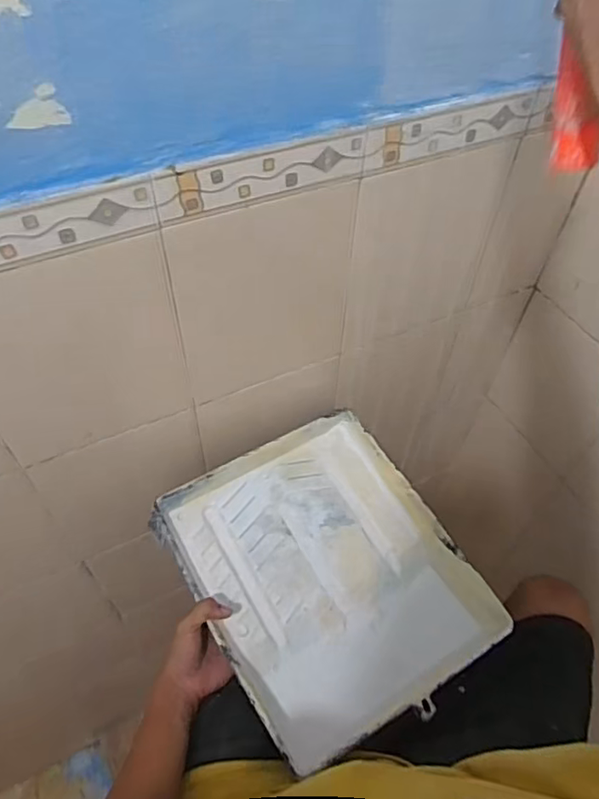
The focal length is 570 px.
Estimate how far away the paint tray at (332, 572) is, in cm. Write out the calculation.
Edge pixels: (260, 446), (421, 708)
Physical size ≈ 37.0 cm
Apparent size = sqrt((421 - 260)^2 + (708 - 446)^2) = 308 px
Distance from the camera = focal length * physical size / apparent size = 570 * 37.0 / 308 = 68.5 cm
